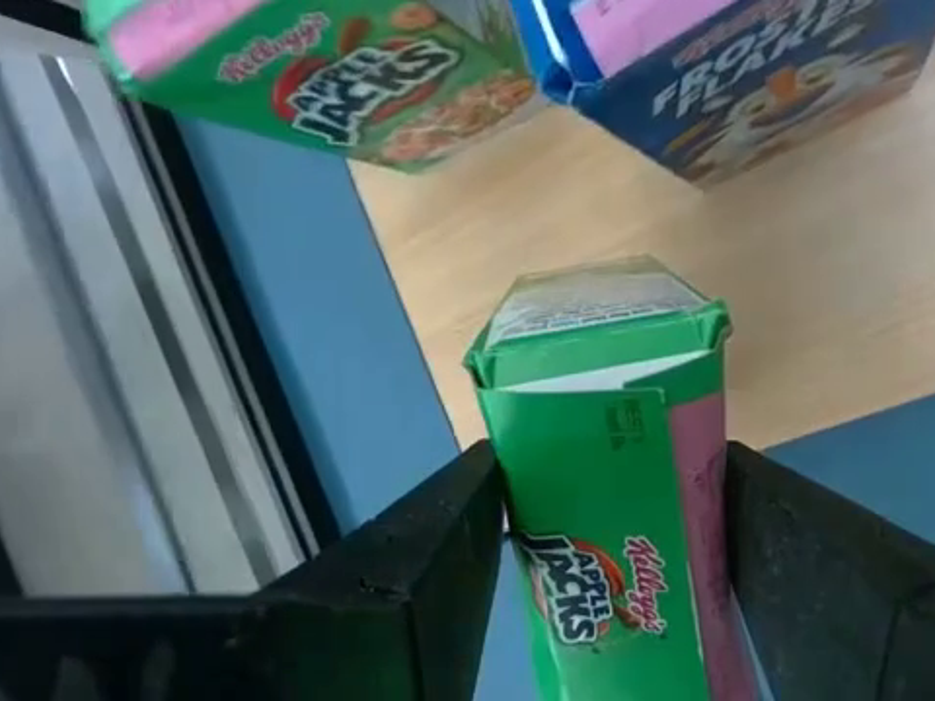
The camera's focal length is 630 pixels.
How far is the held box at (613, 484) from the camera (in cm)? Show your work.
Actual span ≈ 3.3 cm
Endpoints: (504, 492), (724, 477)
Span in the image = √((724 - 504)² + (492 - 477)²) = 221 px
Distance = focal length × actual span / span in the image = 630 × 3.3 / 221 = 9.4 cm
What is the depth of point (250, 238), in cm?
35.6
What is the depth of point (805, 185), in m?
0.21
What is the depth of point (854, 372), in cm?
21.4
